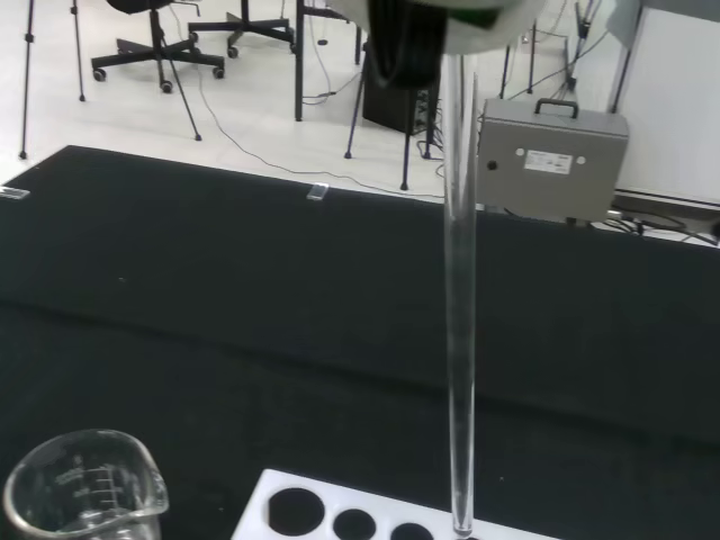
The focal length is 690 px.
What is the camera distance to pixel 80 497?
1.245 feet

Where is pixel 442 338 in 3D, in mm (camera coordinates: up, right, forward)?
(-60, 71, 618)

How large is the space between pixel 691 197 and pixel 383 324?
217.2cm

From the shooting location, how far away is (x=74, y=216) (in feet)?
2.485

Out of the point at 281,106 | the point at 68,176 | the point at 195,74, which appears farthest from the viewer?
the point at 195,74

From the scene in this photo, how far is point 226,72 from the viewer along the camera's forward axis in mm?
3661

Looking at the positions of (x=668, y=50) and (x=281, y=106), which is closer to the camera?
(x=668, y=50)

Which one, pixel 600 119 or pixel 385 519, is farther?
pixel 600 119

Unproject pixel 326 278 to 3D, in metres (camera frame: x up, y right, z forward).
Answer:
(-0.007, -0.037, 0.689)

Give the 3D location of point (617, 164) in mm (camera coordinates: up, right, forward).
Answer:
(343, 817, 2229)

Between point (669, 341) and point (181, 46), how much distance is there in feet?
11.028

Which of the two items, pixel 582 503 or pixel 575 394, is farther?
pixel 575 394

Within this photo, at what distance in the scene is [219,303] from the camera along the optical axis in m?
0.639

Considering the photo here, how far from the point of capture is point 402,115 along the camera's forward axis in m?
3.070

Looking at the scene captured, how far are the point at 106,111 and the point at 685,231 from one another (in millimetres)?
2438

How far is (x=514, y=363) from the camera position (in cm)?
59.4

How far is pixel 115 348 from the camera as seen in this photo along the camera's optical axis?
0.576 meters

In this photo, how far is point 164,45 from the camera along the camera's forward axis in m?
3.442

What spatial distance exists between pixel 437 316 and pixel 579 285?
0.170 metres

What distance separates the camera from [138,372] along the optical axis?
55.1 centimetres

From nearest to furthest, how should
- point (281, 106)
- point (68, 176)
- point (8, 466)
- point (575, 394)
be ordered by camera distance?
1. point (8, 466)
2. point (575, 394)
3. point (68, 176)
4. point (281, 106)

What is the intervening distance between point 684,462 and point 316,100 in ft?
10.184

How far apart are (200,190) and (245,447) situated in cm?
42.1
